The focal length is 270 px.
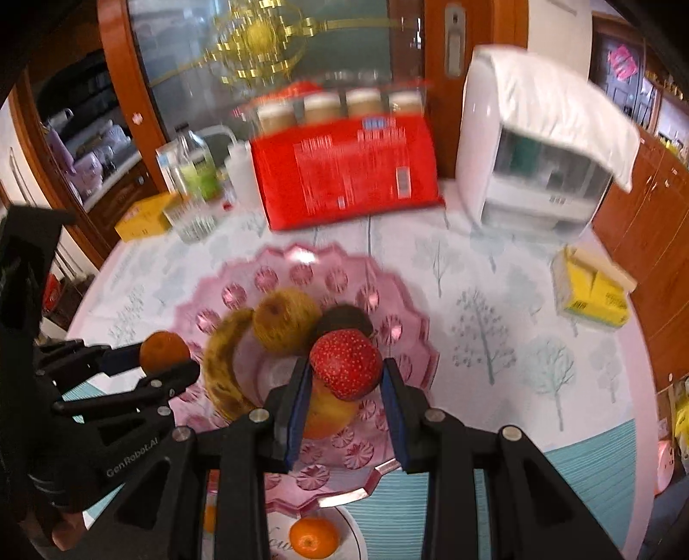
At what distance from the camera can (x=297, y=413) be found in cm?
8.6

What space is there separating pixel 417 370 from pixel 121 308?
19.79 inches

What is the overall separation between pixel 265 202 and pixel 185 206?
0.503 feet

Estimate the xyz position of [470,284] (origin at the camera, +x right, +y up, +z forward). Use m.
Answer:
(0.169, 0.017, 0.330)

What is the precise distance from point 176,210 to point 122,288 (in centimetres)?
20.8

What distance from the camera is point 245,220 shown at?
1.489ft

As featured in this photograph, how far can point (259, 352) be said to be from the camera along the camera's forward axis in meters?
0.29

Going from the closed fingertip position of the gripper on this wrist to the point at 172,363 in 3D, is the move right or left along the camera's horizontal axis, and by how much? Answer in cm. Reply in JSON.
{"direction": "left", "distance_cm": 11.6}

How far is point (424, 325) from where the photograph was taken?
0.23 m

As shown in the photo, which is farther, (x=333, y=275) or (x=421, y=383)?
(x=333, y=275)

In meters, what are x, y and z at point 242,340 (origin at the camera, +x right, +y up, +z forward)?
(-0.114, -0.049, 0.273)

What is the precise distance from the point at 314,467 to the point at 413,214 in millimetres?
394

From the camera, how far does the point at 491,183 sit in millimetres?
294

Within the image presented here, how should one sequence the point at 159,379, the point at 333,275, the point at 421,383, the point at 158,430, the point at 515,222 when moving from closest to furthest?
the point at 158,430
the point at 159,379
the point at 421,383
the point at 333,275
the point at 515,222

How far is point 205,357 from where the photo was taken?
0.24 meters

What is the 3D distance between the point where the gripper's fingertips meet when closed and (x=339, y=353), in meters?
0.03

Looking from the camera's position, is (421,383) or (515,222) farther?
(515,222)

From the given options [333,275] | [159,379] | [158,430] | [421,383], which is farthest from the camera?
[333,275]

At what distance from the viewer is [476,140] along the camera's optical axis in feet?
0.98

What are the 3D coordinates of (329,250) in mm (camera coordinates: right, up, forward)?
(-18, 51, 289)

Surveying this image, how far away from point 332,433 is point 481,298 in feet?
0.82

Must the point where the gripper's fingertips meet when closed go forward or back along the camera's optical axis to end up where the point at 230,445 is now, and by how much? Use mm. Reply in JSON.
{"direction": "back", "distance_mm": 66}

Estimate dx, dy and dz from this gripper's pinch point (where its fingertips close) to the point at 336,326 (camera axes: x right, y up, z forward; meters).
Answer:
(-0.009, 0.010, 0.104)

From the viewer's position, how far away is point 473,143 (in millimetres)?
310

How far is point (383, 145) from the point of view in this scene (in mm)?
337

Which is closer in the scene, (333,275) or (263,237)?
(333,275)

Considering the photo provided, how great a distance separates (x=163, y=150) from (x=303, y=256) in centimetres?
52.7
